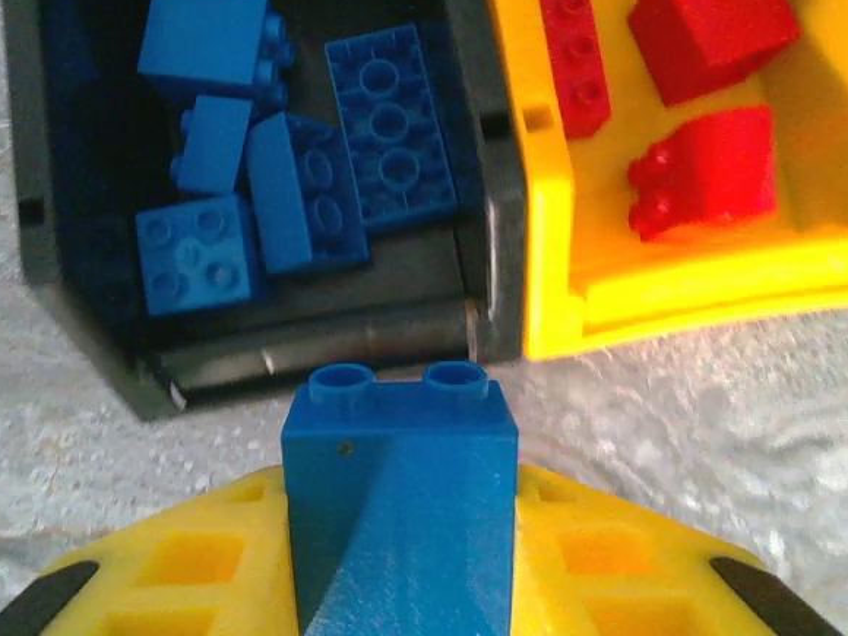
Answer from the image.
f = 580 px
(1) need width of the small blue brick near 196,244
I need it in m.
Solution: Just about 0.034 m.
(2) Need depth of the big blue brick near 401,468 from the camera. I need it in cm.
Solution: I'd estimate 7.5 cm.
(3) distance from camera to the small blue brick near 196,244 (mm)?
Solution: It's about 172 mm away.
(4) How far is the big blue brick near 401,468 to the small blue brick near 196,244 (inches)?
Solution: Approximately 4.7 in.
